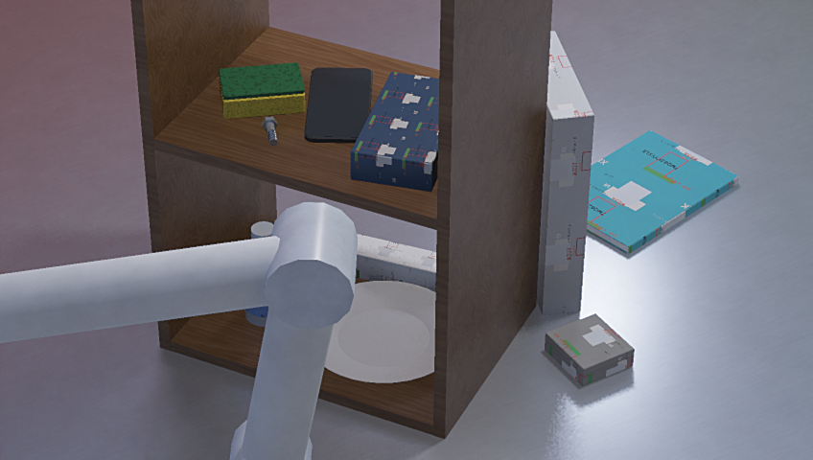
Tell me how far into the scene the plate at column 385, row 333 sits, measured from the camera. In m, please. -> Roughly 2.59 m.
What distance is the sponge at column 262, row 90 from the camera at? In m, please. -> Roughly 2.43 m.
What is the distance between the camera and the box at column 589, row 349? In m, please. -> Roughly 2.56 m.
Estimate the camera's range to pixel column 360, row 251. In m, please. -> Roughly 2.67 m.
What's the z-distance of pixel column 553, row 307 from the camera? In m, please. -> Roughly 2.65 m.
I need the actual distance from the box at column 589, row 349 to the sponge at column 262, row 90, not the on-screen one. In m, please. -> Roughly 0.51 m.
